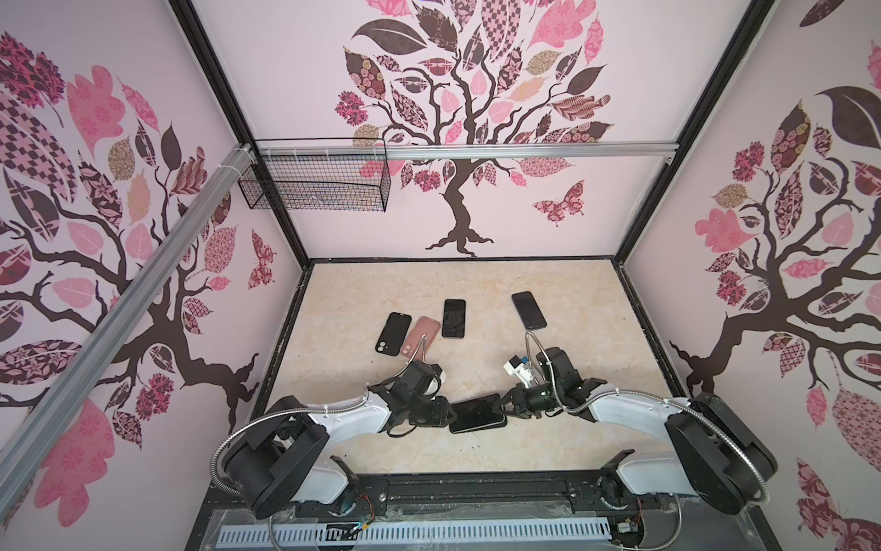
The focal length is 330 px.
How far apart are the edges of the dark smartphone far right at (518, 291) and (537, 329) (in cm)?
14.5
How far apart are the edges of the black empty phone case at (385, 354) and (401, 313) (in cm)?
14.6
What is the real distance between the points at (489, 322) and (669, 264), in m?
0.694
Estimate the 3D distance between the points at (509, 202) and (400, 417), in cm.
77.0
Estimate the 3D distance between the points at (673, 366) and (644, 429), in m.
0.598
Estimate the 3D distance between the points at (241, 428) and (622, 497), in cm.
69.7
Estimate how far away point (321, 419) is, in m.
0.477
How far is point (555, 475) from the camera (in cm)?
78.0
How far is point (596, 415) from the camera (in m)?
0.629
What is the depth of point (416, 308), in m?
1.095
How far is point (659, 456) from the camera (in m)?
0.575
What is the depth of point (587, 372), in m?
0.959
